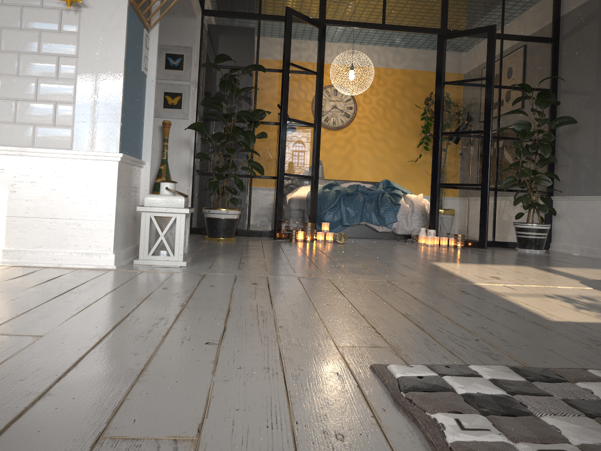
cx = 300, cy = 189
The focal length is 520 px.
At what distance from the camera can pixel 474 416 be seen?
0.93m

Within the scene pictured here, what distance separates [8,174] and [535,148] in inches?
181

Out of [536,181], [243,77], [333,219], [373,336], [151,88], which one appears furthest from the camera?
[333,219]

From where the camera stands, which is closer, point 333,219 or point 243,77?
point 243,77

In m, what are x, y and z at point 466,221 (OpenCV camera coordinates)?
(1.74, 0.33, 5.44)

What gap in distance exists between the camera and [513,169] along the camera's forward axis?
17.8 ft

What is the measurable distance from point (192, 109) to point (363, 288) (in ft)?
11.5

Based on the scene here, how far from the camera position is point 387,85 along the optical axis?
8398 millimetres

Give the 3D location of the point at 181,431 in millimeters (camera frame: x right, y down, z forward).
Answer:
(-199, 404, 869)

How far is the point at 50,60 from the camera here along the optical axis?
2.65m

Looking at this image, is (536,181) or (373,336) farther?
(536,181)

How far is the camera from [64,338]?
137 centimetres

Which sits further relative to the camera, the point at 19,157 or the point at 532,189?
the point at 532,189

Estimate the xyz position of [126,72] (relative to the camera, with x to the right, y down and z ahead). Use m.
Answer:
(-0.93, -0.63, 2.77)

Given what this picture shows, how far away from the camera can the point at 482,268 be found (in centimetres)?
355

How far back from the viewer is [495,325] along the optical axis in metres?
1.79

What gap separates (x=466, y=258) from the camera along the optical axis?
4.28 meters

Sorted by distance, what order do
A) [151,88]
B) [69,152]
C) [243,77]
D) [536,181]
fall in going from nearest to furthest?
[69,152]
[151,88]
[536,181]
[243,77]

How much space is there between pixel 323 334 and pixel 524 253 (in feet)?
13.3

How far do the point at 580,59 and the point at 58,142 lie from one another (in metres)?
5.16

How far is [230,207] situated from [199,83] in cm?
135

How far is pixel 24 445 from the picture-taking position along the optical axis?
80cm

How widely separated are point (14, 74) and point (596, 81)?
5.10 metres
